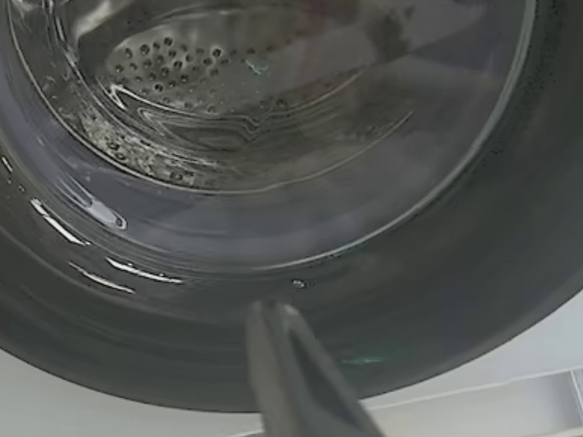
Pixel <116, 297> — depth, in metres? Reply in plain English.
Pixel <116, 297> has a depth from the camera of 0.484 metres.
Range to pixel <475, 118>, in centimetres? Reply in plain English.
Relative to the camera, pixel <475, 118> sits at a depth of 45.5 centimetres.
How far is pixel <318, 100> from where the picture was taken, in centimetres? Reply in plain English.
Pixel <318, 100> sits 47.8 centimetres from the camera.
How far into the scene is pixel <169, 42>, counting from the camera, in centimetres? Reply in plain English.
The z-distance from the camera to pixel <169, 42> is 46.2 centimetres.
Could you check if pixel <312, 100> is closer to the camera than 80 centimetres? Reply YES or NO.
YES
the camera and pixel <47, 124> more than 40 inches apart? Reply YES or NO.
NO
